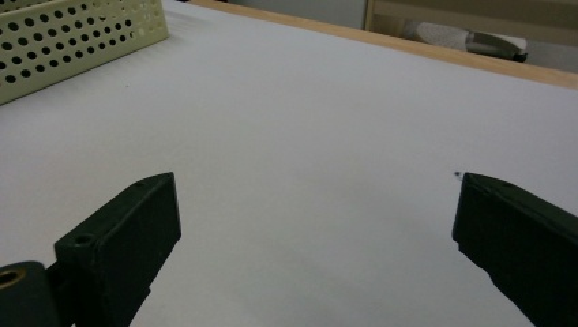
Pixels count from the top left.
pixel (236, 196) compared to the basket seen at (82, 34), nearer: pixel (236, 196)
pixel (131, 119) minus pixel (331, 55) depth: -9.1 cm
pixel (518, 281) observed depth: 7.1 cm
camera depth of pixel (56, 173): 24.2 cm
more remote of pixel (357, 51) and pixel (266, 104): pixel (357, 51)
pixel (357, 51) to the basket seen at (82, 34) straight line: 34.3 cm
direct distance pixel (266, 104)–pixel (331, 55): 13.9 cm
